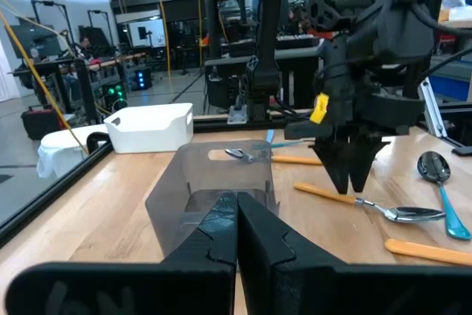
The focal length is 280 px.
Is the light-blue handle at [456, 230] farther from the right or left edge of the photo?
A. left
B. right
A.
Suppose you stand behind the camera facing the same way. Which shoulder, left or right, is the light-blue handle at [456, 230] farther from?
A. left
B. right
A.
